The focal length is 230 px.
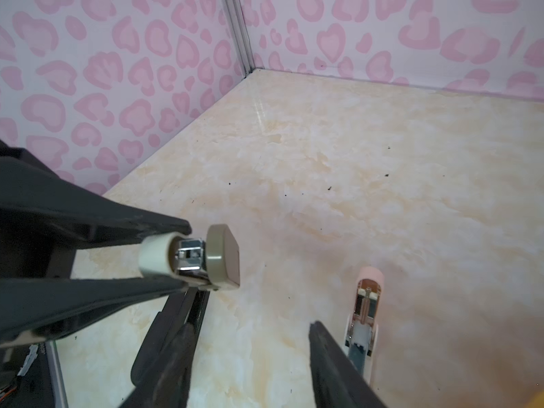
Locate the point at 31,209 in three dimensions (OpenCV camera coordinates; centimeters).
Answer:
(-9.3, 0.2, 7.9)

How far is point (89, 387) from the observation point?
0.262 meters

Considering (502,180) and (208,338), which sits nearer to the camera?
(208,338)

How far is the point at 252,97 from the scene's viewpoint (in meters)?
0.593

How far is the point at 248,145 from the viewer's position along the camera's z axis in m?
0.476

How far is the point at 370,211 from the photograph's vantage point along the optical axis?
1.068 ft

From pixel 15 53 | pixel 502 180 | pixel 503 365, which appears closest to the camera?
pixel 503 365

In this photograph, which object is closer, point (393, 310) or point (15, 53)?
point (393, 310)

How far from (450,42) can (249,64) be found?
51.3 centimetres

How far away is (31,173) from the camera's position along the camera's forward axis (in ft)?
0.272

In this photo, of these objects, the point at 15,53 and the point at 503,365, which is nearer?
the point at 503,365

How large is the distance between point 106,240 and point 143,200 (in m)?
0.371

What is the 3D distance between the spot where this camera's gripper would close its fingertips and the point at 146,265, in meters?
0.053

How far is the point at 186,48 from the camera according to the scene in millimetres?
595

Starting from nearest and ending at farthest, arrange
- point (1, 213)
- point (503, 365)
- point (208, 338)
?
point (1, 213)
point (503, 365)
point (208, 338)

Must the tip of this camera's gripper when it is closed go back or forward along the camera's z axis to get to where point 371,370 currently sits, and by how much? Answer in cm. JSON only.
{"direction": "forward", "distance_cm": 13.1}

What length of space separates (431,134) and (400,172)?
0.089m

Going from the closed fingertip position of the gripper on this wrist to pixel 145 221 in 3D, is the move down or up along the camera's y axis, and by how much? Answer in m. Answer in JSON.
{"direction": "up", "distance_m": 0.043}

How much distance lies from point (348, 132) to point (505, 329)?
31.2 centimetres

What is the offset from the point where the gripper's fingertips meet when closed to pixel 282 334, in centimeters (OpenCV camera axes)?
(2.1, 8.6, 16.3)

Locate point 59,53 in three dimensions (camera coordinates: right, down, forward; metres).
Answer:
(-0.432, -0.287, 0.422)

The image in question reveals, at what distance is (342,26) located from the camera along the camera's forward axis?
0.504 meters

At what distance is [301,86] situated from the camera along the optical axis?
1.858 ft

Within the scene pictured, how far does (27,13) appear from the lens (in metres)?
0.374

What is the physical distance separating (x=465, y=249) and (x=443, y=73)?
338 millimetres

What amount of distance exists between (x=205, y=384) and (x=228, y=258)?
0.714 feet

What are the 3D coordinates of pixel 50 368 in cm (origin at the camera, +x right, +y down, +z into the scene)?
(-30.3, 21.0, 28.1)
